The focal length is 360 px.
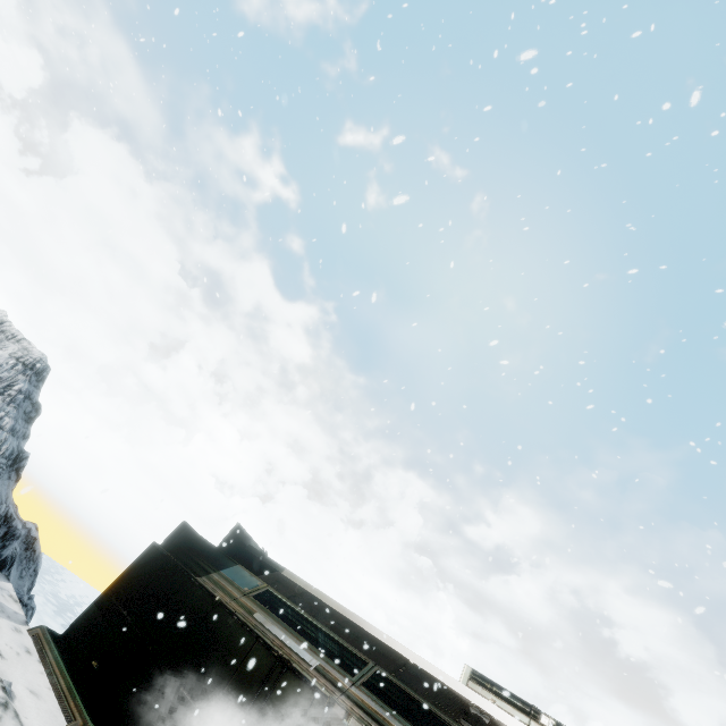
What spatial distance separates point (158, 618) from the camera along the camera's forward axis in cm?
875

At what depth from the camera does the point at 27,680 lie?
705 centimetres

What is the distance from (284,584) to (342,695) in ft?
16.2

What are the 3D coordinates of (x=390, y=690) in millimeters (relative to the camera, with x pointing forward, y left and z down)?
(10609, -812, 9565)

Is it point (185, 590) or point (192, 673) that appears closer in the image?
point (192, 673)

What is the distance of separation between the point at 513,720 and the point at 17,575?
15.3m

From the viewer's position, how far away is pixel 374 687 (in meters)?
11.0

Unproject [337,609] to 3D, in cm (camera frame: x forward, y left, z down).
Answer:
(1065, 75, 724)

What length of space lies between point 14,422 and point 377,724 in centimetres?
1301

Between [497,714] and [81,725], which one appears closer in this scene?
[81,725]

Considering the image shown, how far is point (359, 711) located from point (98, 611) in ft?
24.5

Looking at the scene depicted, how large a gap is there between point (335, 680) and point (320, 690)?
57cm

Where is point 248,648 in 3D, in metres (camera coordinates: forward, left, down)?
(7.55, 2.37, 5.94)

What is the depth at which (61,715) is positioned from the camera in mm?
6859

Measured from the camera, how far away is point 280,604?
1364 centimetres

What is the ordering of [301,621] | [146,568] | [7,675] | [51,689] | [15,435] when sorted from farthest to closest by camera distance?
[301,621], [15,435], [146,568], [51,689], [7,675]

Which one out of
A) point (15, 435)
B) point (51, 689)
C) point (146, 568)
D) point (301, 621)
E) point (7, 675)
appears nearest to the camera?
point (7, 675)

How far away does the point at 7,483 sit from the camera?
36.9 ft

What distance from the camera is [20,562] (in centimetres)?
1244

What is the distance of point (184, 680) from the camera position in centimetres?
745

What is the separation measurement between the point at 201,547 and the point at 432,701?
7.57 m

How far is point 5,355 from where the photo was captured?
461 inches

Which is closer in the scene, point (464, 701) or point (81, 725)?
point (81, 725)
